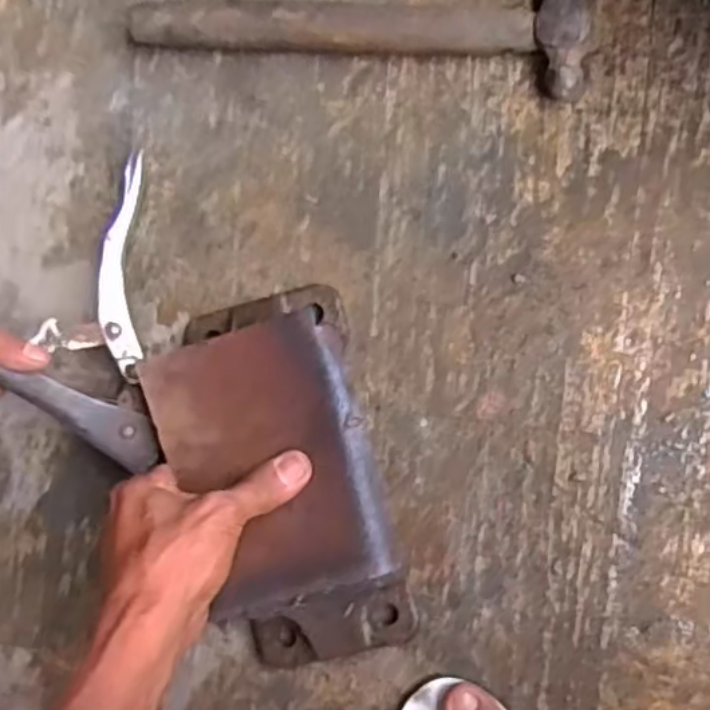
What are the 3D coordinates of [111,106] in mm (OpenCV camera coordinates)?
(-161, -165, 609)

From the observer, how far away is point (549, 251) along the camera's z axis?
1.710 feet

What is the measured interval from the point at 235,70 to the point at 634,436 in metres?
0.357

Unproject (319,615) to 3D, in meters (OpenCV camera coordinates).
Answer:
(-0.022, 0.163, 0.503)

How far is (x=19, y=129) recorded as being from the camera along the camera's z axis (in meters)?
0.629

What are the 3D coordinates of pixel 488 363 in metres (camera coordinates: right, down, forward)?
(0.086, 0.006, 0.526)

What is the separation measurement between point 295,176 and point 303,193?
13 millimetres

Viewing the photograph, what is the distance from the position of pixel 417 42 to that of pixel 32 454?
1.255 ft

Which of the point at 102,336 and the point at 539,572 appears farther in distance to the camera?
the point at 102,336

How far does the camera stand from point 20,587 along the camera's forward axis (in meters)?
0.600

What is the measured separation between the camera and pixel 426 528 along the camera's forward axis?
1.730 ft

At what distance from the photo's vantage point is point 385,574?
489 millimetres

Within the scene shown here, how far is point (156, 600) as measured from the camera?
416 millimetres

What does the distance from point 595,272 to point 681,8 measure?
16.9 cm

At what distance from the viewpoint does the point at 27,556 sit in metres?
0.601

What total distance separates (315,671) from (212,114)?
0.380 metres

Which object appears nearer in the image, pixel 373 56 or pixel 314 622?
pixel 314 622

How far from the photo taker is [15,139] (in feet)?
2.065

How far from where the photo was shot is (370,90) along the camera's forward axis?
0.564m

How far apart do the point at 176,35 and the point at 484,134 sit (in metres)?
0.209
